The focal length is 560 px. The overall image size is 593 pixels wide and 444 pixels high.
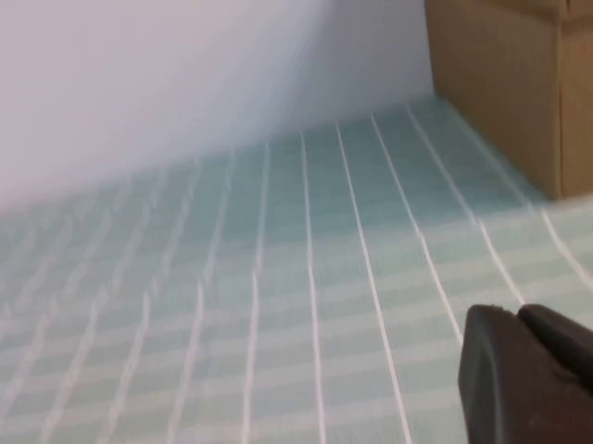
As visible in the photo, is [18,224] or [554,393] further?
[18,224]

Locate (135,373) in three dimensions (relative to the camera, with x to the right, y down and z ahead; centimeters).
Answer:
(-12.0, 10.8, 41.6)

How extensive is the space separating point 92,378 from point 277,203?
253 millimetres

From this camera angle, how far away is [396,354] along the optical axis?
0.362 metres

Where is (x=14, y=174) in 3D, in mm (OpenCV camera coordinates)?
(-367, -67, 732)

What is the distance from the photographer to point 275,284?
466mm

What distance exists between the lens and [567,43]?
0.379 meters

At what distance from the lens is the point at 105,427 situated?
0.376 m

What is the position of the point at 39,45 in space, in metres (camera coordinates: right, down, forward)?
(-0.299, -0.207, 0.652)

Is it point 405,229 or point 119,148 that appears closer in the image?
point 405,229

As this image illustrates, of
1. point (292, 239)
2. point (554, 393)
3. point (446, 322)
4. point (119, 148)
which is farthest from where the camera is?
point (119, 148)

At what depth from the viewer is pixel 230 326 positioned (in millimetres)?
434

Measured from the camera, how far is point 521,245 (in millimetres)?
423

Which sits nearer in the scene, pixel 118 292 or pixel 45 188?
pixel 118 292

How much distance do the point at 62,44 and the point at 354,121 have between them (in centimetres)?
35.7

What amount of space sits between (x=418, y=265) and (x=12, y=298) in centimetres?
40.4

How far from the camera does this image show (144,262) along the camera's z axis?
559mm

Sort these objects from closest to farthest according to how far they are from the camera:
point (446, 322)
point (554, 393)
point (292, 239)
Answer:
point (554, 393), point (446, 322), point (292, 239)

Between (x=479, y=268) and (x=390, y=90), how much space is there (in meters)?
0.345

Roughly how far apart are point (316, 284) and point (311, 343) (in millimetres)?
68

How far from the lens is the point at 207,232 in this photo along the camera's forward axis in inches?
22.68

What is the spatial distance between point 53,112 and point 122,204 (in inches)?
5.48

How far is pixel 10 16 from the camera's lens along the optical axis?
63.4 centimetres
